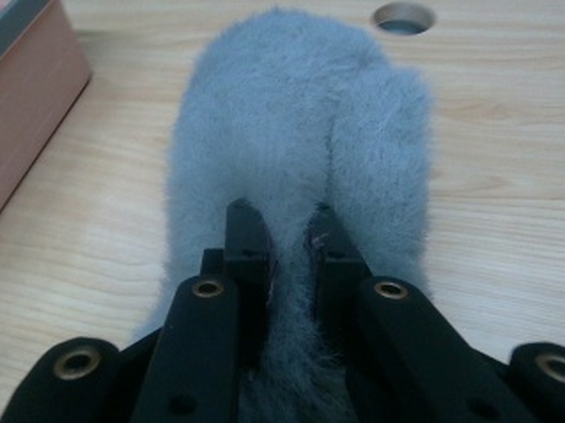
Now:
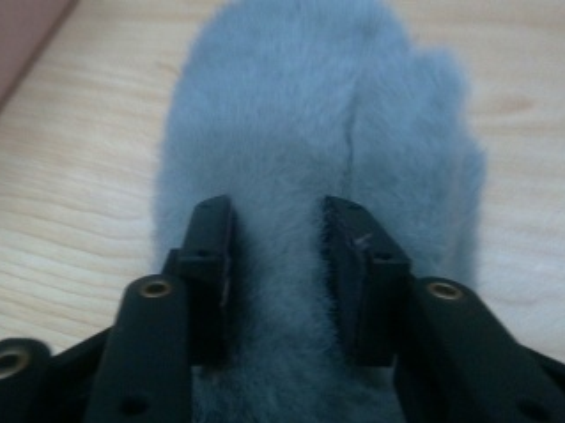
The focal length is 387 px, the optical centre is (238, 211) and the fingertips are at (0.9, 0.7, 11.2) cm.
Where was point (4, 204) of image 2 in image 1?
[33, 253]
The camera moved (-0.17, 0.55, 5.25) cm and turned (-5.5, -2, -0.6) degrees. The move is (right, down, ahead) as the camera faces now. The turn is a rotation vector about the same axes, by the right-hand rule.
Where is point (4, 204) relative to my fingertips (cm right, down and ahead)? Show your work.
Same point in image 1: (33, 253)
Lens distortion: small
With the camera's turn undone = (33, 253) rotated by (5.5, 2, 0.6) degrees = (51, 213)
Parallax in x = 51 - 4 = 47 px
Pixels from centre = 51 - 238 = -187 px
Depth = (focal length * move right - pixels from centre * move ahead) / parallax = (387 * (-0.17) - (-187) * 5.25) / 47 = (-65.79 - (-981.75)) / 47 = 915.96 / 47 = 19.5 cm
Right of the camera = (x - centre x) * depth / focal length = (4 - 238) * 19.5 / 387 = -11.8 cm
Down from the camera = (y - centre y) * depth / focal length = (204 - 211) * 19.5 / 387 = -0.4 cm
Offset = (right, down, depth) - fingertips = (-11.8, -0.4, 19.5) - (0.9, 0.7, 11.2) = (-12.7, -1.1, 8.3) cm
If I closed now, would that point be between the fingertips? no
